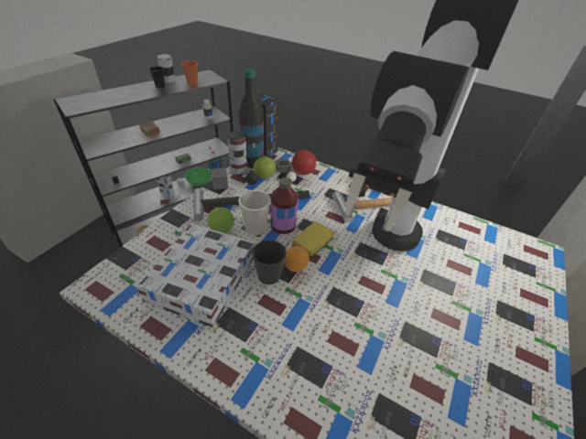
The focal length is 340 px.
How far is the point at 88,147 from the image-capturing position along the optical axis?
1.62 metres

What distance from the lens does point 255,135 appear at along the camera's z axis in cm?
103.2

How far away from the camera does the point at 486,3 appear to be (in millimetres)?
473

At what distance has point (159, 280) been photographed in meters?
0.69

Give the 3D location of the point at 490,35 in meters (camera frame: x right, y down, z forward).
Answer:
(0.279, -0.261, 0.474)

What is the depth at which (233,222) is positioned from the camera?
2.827 feet

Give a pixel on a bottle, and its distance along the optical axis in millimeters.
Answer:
(284,208), 827 millimeters

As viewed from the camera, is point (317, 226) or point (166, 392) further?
point (166, 392)

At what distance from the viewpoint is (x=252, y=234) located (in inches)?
34.65

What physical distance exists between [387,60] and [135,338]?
661mm

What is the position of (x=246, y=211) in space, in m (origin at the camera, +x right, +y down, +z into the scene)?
(-0.113, -0.019, 0.816)

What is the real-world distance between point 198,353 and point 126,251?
0.34 metres

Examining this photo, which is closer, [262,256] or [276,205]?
[262,256]

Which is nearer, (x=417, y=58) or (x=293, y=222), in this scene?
(x=417, y=58)

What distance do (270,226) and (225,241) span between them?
16.2 centimetres

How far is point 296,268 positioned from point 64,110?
1330mm

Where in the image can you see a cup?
(255, 217)

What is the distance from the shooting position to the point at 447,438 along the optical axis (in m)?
0.56

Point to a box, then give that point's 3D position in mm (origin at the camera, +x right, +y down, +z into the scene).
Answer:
(198, 274), at (-200, 117, 709)

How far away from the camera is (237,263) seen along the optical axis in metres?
0.74
